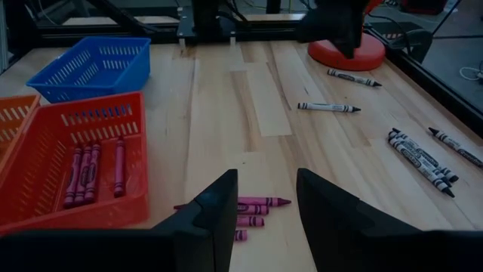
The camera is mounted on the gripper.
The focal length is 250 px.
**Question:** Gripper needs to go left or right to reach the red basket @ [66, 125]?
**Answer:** Left, that's it.

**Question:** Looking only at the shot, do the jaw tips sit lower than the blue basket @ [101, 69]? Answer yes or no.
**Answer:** Yes.

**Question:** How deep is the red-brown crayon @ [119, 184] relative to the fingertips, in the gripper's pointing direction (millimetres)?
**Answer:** Still 122 mm.

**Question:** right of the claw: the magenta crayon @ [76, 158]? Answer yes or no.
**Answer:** no

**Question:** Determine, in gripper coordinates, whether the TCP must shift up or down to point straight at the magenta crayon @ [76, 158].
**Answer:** Move the gripper down.

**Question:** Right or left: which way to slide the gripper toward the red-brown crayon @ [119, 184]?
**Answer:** I'm going with left.

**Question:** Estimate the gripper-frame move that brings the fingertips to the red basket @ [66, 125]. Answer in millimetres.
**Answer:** You'd move 217 mm left, 29 mm down and 170 mm forward.

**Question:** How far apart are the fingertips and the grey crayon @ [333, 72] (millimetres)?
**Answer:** 384 mm from the fingertips.

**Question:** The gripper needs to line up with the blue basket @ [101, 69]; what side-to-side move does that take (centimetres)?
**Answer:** Best guess: 26.1 cm left.

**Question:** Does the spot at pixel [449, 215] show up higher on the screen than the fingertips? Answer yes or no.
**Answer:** No.

